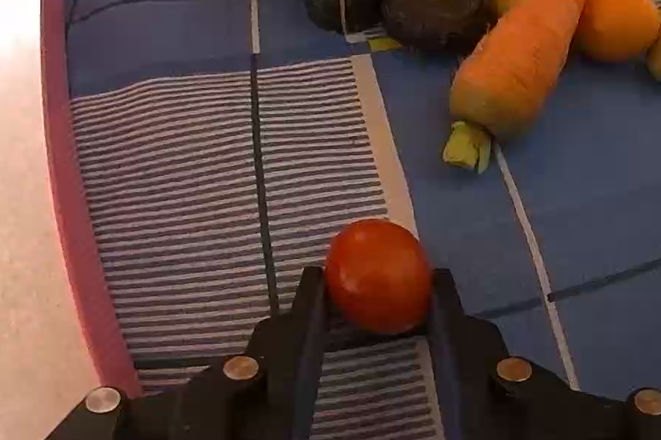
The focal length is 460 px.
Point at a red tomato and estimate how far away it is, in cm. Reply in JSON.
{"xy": [378, 275], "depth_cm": 10.8}
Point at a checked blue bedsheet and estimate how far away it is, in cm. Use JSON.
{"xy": [638, 223], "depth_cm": 14.0}
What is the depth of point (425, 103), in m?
0.164
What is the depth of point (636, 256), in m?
0.134
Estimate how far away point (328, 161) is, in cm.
15.0
